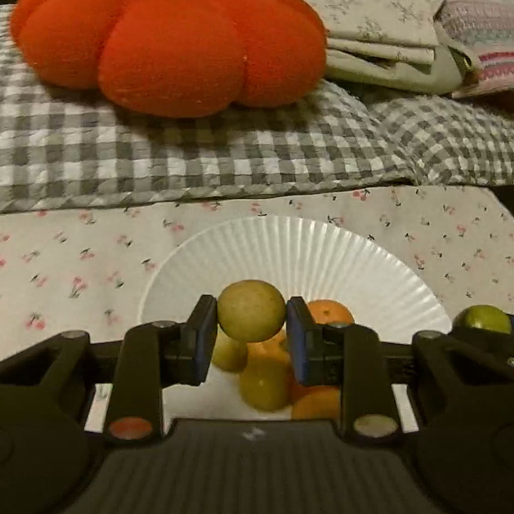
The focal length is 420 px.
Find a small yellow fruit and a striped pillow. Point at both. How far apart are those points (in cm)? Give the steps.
Small yellow fruit: at (250, 307), depth: about 14.3 cm
Striped pillow: at (485, 12), depth: about 59.0 cm
Gap in the image plane: about 56.0 cm
Depth gap = 59.0 - 14.3 = 44.7 cm
Distance = sqrt(gap in the image plane^2 + depth gap^2) = sqrt(56.0^2 + 44.7^2) = 71.7 cm
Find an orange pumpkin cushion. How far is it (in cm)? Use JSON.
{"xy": [169, 47], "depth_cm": 32.1}
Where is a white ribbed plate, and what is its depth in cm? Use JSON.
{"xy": [312, 259], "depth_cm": 31.7}
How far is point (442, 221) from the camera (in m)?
0.426
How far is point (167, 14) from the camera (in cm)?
33.3
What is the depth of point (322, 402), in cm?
19.6
